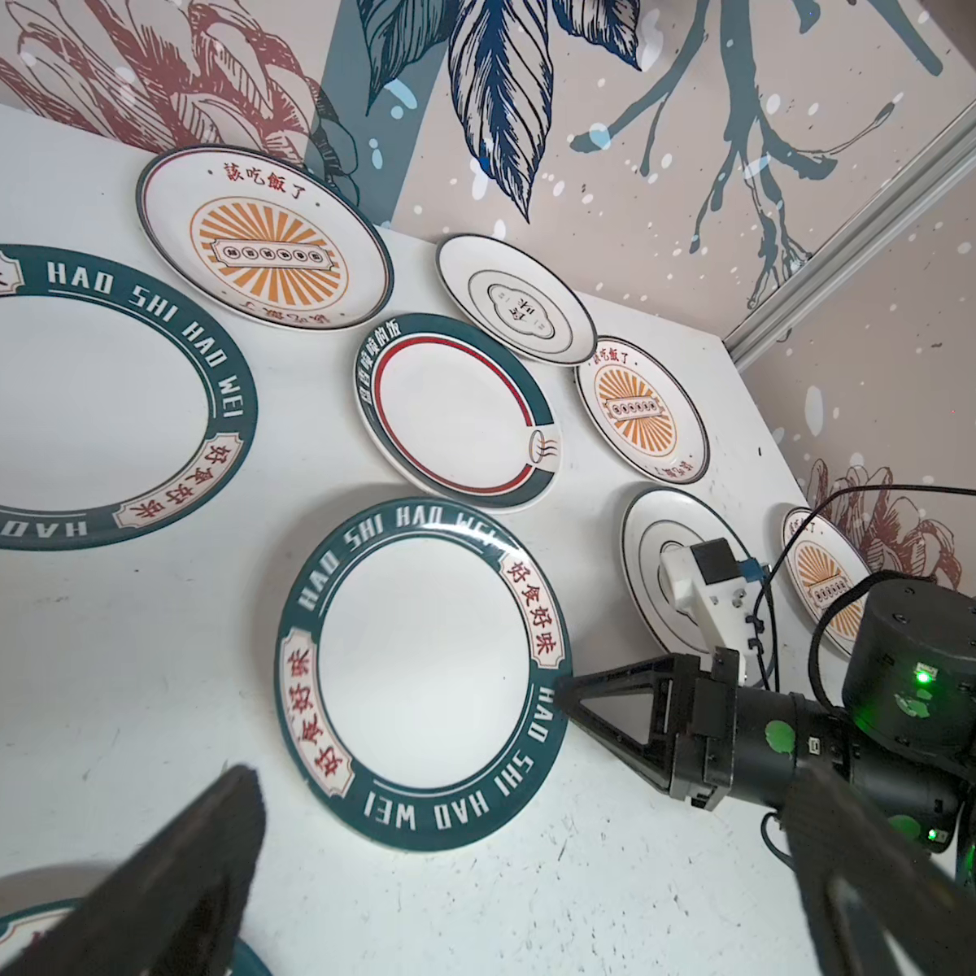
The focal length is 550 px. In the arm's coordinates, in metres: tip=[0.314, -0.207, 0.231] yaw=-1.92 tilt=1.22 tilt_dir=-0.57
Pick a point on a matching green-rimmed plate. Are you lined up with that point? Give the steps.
Matching green-rimmed plate: pixel (420, 635)
Going straight down, the gripper lands at: (253, 897)
Error right in the picture ≈ 0.061 m
Error up in the picture ≈ 0.124 m
Picture right, in the arm's axes = (cos(yaw), sin(yaw)) = (cos(-1.92), sin(-1.92)) = (-0.342, -0.940)
Picture up, in the arm's axes = (-sin(yaw), cos(yaw)) = (0.940, -0.342)
Move = error right × picture right + error up × picture up = 0.061 × (-0.342, -0.940) + 0.124 × (0.940, -0.342) = (0.096, -0.100) m
Goal = tip + move = (0.314, -0.207) + (0.096, -0.100) = (0.410, -0.307) m
Length of the move = √(0.096² + (-0.100)²) = 0.139 m
Lined up (within 0.02 m)? 0.139 ≥ 0.02, so no
